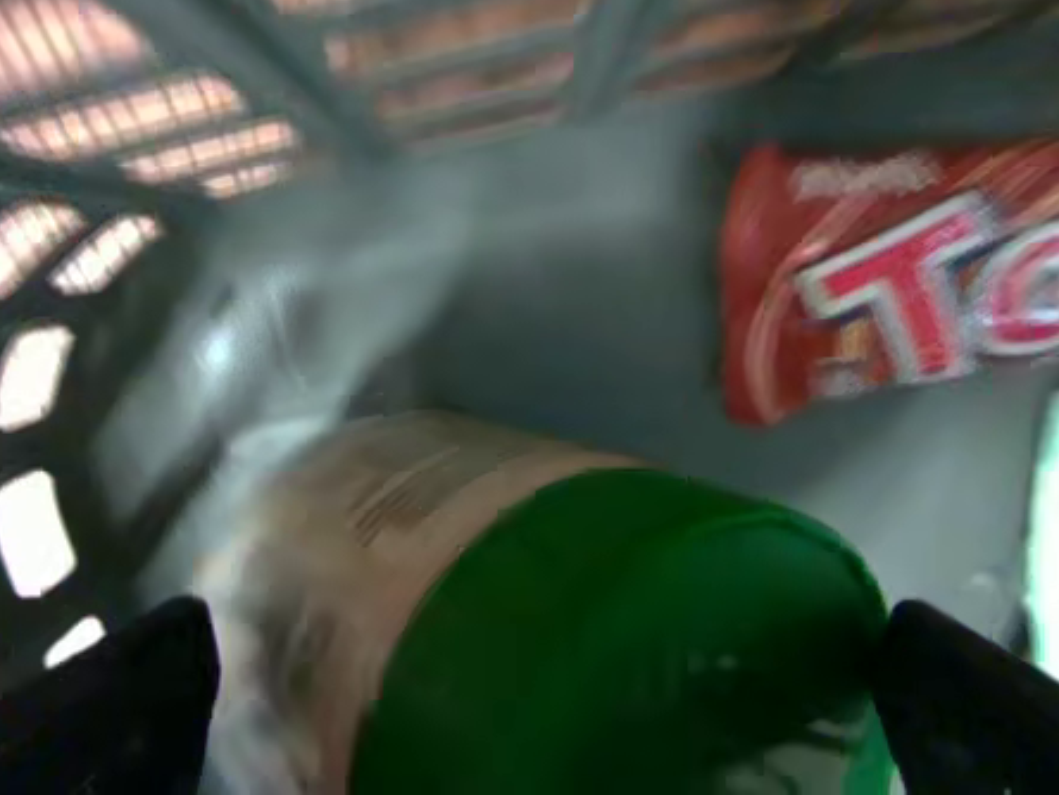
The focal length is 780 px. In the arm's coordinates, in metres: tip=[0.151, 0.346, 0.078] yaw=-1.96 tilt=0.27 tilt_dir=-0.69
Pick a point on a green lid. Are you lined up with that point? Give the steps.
Green lid: at (655, 639)
Going straight down, the gripper lands at: (533, 641)
Error right in the image ~ 0.010 m
Error up in the image ~ 0.012 m
Image right, in the arm's axes = (cos(yaw), sin(yaw)) = (cos(-1.96), sin(-1.96)) = (-0.379, -0.925)
Image up, in the arm's axes = (-sin(yaw), cos(yaw)) = (0.925, -0.379)
Move = error right * image right + error up * image up = 0.010 * (-0.379, -0.925) + 0.012 * (0.925, -0.379) = (0.007, -0.014) m
Target = tip + move = (0.151, 0.346) + (0.007, -0.014) = (0.158, 0.332) m
Length of the move = sqrt(0.007**2 + (-0.014)**2) = 0.016 m
Lined up (within 0.02 m)? 0.016 < 0.02, so yes
